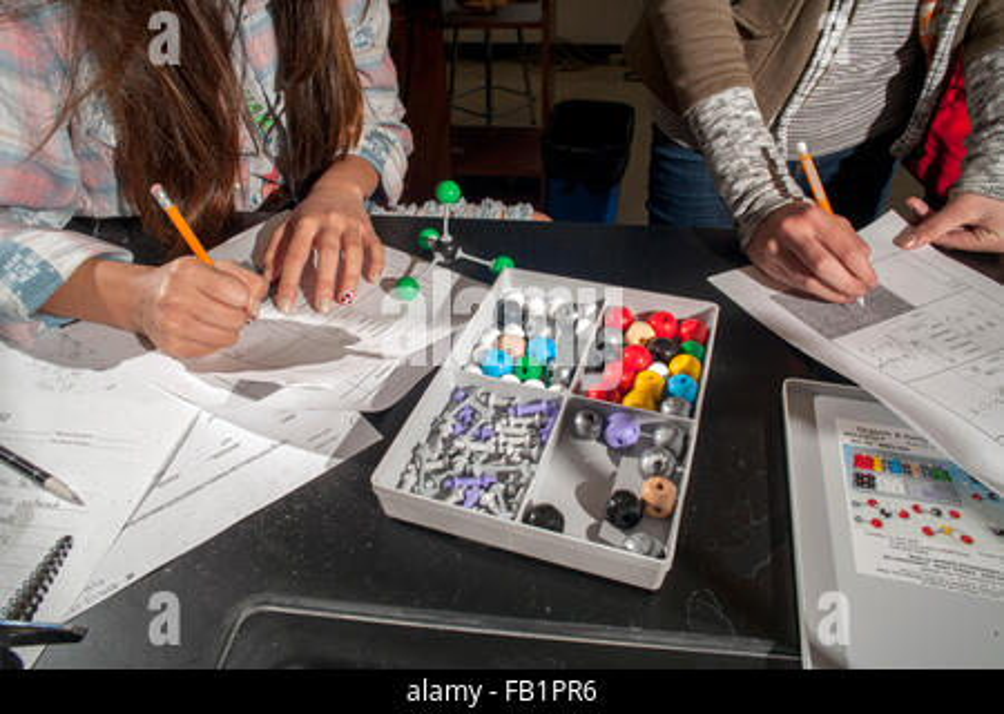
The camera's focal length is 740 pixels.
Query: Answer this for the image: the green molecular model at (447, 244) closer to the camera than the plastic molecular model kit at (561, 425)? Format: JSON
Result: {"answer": false}
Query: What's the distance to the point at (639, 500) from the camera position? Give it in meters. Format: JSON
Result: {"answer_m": 0.379}
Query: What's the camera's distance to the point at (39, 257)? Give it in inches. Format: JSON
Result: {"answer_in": 18.0}
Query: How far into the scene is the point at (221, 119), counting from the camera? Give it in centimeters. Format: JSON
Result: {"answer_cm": 54.2}
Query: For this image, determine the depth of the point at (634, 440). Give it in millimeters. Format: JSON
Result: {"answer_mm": 406}
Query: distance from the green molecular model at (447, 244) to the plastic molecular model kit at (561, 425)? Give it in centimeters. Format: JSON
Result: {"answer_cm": 18.8}
